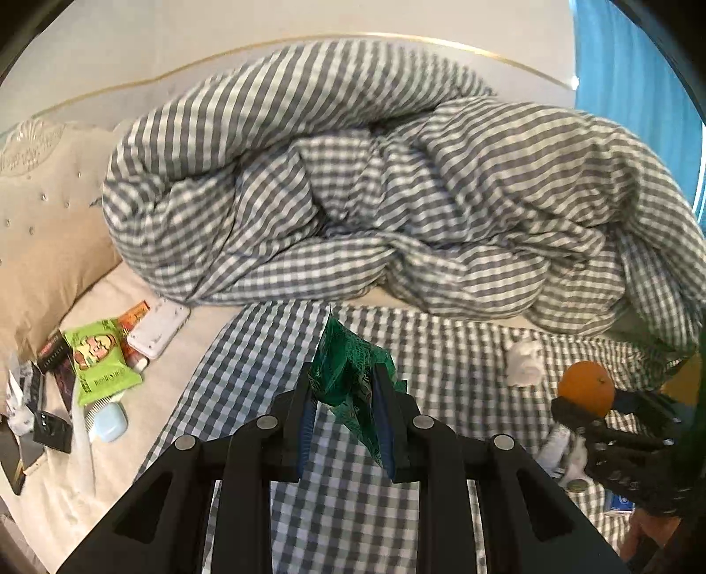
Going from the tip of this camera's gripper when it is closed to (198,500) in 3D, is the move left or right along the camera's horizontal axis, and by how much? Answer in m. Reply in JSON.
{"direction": "left", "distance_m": 0.037}

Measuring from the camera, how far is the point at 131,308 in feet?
1.241

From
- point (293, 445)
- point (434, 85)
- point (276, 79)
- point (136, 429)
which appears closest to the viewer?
point (293, 445)

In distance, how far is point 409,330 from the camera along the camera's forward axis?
0.357 m

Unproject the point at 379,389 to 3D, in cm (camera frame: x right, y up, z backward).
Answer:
(1.3, -3.2, -9.7)

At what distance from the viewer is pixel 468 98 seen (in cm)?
28.6

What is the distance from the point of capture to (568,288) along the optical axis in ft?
1.044

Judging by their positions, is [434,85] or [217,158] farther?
[434,85]

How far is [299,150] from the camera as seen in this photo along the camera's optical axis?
290mm

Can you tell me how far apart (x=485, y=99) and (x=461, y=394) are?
40.0 centimetres

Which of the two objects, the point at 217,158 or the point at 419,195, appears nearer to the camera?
the point at 217,158

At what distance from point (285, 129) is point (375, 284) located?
258 mm

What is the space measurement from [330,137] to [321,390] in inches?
12.23

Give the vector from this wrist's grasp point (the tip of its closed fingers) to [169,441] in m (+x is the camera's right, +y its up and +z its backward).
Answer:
(-0.182, -0.111, -0.086)

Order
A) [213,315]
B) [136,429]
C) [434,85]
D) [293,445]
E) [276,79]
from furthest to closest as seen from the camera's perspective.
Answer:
[213,315] → [434,85] → [136,429] → [276,79] → [293,445]

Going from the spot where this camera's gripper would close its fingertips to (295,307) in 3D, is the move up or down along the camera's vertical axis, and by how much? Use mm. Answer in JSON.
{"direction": "up", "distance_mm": 27}

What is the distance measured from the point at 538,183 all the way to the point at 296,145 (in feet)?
0.969

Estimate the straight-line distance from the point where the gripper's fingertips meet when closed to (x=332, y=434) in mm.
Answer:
160

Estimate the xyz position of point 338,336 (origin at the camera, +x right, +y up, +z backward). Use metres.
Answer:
(-0.002, -0.016, -0.131)

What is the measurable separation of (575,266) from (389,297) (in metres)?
0.319

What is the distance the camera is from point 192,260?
12.17 inches

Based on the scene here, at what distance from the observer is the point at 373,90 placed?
0.818 feet

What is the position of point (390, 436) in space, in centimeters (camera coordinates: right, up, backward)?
(1.4, -3.9, -7.2)

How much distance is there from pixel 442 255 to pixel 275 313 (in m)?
0.246

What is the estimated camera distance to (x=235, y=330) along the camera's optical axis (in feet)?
1.125

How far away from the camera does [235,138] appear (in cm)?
23.2

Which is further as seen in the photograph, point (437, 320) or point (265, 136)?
point (437, 320)
